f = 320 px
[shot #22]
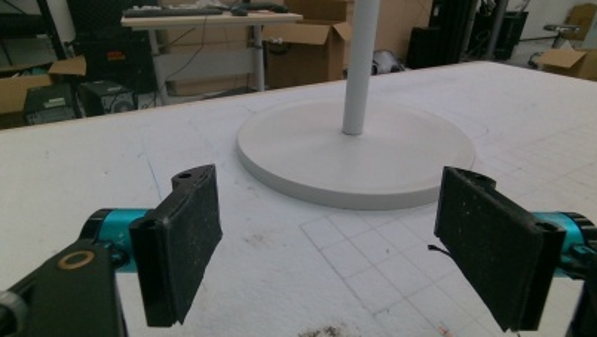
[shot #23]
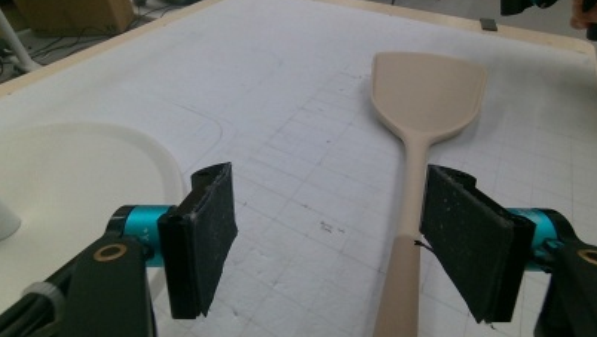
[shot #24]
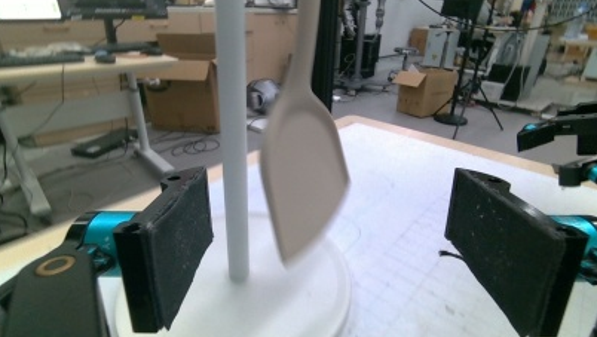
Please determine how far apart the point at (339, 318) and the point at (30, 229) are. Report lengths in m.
A straight line from the point at (339, 318) to the point at (30, 229) would be 1.55 meters long.
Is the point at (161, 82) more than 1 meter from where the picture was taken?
Yes
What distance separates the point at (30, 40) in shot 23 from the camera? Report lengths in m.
The point at (30, 40) in shot 23 has a depth from the camera of 1.81 meters.
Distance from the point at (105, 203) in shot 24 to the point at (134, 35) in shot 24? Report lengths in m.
A string stretched from the point at (134, 35) in shot 24 to the point at (105, 203) in shot 24 would measure 1.24 meters.
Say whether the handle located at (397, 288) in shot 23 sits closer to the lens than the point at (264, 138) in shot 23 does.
Yes
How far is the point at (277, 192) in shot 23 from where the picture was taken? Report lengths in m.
The point at (277, 192) in shot 23 is at a depth of 0.22 meters.
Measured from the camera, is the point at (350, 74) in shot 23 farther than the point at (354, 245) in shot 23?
Yes
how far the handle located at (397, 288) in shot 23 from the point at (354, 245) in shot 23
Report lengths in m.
Taking depth into account, the handle located at (397, 288) in shot 23 and the point at (354, 245) in shot 23 are 0.04 meters apart.
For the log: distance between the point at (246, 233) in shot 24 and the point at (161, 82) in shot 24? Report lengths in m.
The straight-line distance between the point at (246, 233) in shot 24 and the point at (161, 82) in shot 24 is 2.14 meters.
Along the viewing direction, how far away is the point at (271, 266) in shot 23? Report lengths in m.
The point at (271, 266) in shot 23 lies at roughly 0.18 meters from the camera.
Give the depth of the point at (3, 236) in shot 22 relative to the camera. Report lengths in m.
The camera depth at the point at (3, 236) in shot 22 is 0.19 meters.
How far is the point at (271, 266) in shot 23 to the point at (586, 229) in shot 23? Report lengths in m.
The distance of the point at (271, 266) in shot 23 from the point at (586, 229) in shot 23 is about 0.20 meters.
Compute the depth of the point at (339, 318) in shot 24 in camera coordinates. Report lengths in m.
The camera depth at the point at (339, 318) in shot 24 is 0.26 meters.
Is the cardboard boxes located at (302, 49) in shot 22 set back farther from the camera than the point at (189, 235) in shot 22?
Yes
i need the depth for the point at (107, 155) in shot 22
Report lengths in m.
The distance from the camera to the point at (107, 155) in shot 22 is 0.28 meters.
